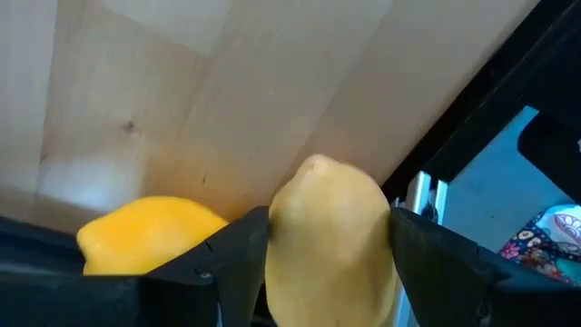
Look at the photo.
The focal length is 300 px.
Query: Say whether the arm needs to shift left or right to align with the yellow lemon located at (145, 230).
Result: left
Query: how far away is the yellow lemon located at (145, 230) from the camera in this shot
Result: roughly 10.7cm
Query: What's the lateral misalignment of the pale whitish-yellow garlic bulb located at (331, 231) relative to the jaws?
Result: 0.3cm right
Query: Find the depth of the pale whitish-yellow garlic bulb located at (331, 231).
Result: roughly 10.0cm
